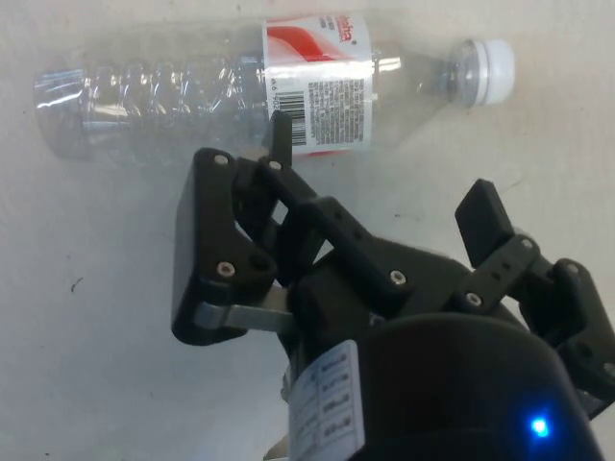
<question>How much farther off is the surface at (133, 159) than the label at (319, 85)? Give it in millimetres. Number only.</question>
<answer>85</answer>
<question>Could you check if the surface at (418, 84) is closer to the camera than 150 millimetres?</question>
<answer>no</answer>
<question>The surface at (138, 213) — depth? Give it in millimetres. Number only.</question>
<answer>374</answer>
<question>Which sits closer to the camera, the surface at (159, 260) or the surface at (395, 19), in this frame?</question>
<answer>surface at (395, 19)</answer>
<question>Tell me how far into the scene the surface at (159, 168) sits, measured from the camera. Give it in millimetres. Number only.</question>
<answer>355</answer>
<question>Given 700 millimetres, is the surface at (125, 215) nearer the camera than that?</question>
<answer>yes</answer>
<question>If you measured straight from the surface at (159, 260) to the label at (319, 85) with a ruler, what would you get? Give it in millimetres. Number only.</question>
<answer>190</answer>
